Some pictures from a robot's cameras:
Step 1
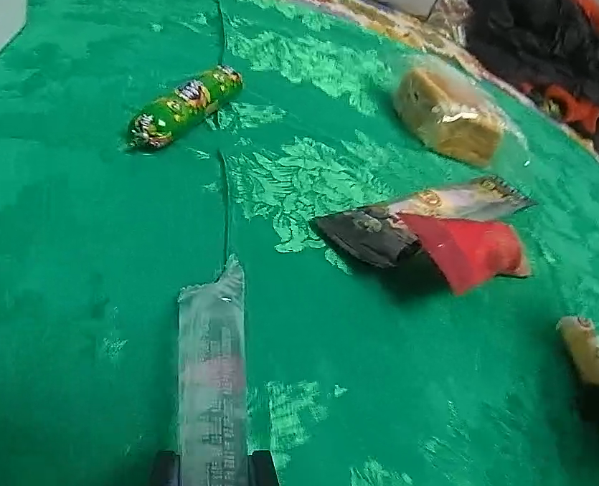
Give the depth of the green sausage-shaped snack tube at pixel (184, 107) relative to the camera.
8.4 inches.
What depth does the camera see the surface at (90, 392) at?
4.7 inches.
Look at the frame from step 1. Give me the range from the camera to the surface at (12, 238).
5.8 inches.
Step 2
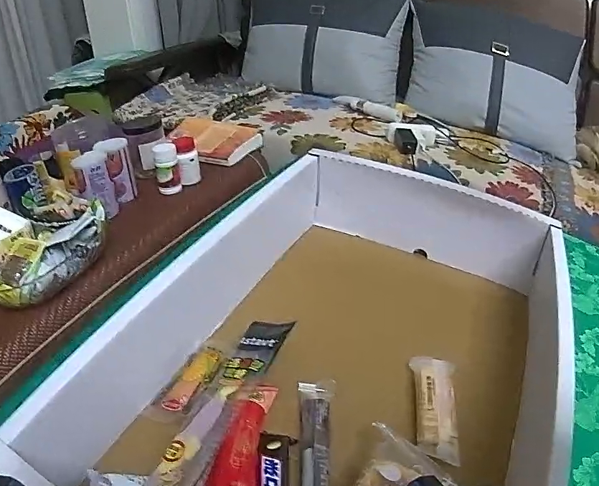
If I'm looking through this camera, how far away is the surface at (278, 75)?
57.4 inches.
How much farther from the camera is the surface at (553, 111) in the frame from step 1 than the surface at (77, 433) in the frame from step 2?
30.6 inches.
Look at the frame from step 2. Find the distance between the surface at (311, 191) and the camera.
21.6 inches.
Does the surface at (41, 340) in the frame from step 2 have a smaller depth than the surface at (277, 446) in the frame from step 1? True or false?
False.
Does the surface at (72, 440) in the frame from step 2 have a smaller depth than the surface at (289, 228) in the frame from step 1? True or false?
False.
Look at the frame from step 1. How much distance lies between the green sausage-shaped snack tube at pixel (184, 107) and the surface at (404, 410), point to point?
6.8 inches.
